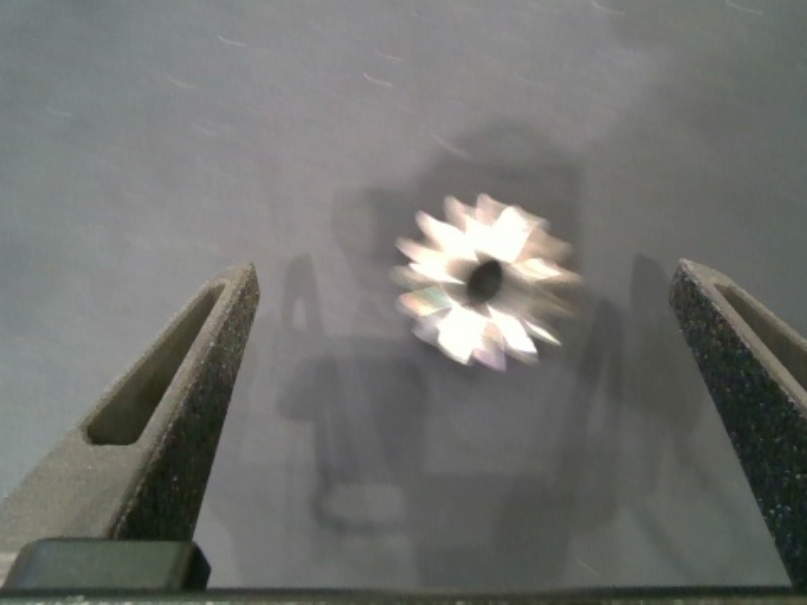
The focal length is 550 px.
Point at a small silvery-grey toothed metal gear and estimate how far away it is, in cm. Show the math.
Location: (483, 310)
Endpoints: (456, 361), (505, 205)
Span in pixels = √((505 − 456)² + (361 − 205)²) = 164 px
Actual span ≈ 3.9 cm
Distance = focal length × actual span / span in pixels = 550 × 3.9 / 164 = 13.1 cm
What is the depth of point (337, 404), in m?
0.17
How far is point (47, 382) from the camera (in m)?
0.19
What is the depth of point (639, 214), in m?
0.15
